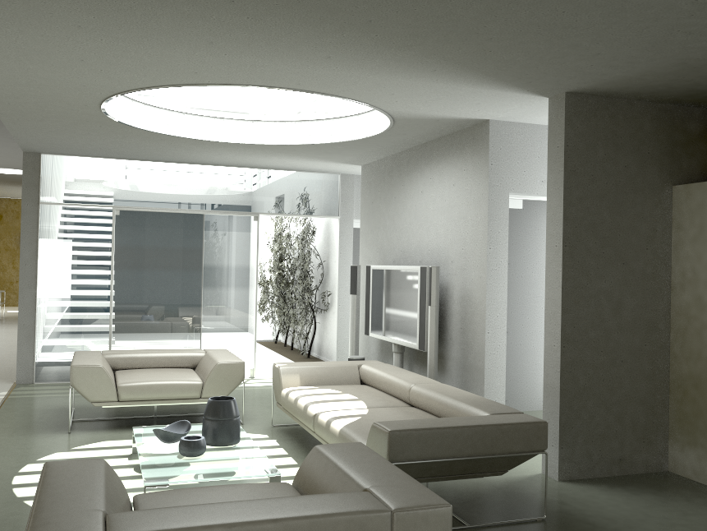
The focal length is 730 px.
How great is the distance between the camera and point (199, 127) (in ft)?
23.9

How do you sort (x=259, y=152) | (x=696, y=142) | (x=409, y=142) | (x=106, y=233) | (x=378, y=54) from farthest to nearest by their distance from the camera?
(x=106, y=233) > (x=259, y=152) > (x=409, y=142) > (x=696, y=142) > (x=378, y=54)

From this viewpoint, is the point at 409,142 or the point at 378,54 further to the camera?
the point at 409,142

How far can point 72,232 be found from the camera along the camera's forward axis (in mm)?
8698

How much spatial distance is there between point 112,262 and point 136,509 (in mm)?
6128

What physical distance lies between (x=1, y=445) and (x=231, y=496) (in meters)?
3.36

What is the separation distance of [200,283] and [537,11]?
6483 mm

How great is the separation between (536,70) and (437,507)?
9.53ft

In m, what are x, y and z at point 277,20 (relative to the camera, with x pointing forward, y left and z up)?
(3.72, 0.39, 1.25)

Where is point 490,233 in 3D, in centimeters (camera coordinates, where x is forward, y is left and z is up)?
(604, -114, 26)

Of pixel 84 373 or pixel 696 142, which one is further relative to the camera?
pixel 84 373

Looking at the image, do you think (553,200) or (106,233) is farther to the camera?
(106,233)

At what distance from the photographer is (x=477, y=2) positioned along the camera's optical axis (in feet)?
11.1

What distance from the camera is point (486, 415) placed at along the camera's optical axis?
4373 millimetres

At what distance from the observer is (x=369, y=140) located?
717 cm

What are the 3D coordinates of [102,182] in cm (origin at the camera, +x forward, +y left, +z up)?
(880, 303, 101)

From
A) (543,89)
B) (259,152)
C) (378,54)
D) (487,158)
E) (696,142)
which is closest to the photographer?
(378,54)

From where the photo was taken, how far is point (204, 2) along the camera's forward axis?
3.48 m

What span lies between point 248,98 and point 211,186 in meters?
2.74

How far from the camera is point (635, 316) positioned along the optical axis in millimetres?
5255

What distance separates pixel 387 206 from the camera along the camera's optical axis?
814 centimetres

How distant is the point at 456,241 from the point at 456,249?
75mm

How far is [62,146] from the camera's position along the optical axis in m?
8.06
